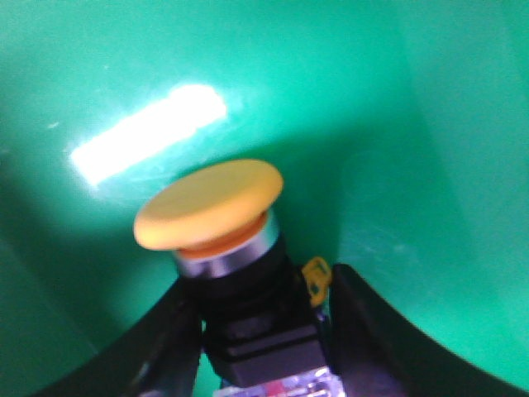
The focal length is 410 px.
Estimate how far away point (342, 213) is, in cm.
12.8
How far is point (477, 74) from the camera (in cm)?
11.6
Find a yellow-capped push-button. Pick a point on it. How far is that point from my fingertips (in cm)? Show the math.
Where the fingertips would meet: pixel (272, 300), depth ≈ 11.7 cm
Yellow-capped push-button: pixel (217, 202), depth ≈ 9.8 cm
Forward = object depth - fingertip depth = 9.8 - 11.7 = -1.9 cm
Right of the fingertips ≈ -1.4 cm
Down from the fingertips ≈ -2.9 cm
Straight-line distance = sqrt(forward^2 + right^2 + down^2) = sqrt((-1.9)^2 + (-1.4)^2 + (-2.9)^2) = 3.7 cm
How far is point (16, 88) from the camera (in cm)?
11.5
